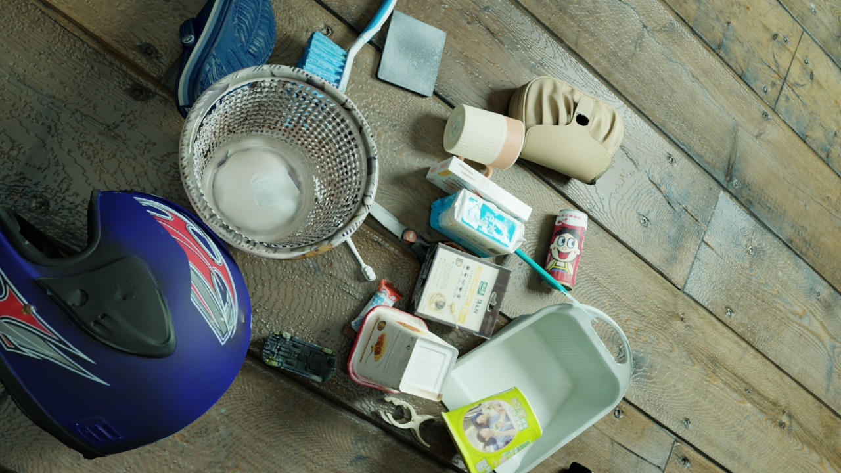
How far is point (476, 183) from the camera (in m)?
0.940
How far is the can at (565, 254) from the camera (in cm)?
102.9
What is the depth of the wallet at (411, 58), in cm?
97.0
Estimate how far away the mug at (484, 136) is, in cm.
97.4
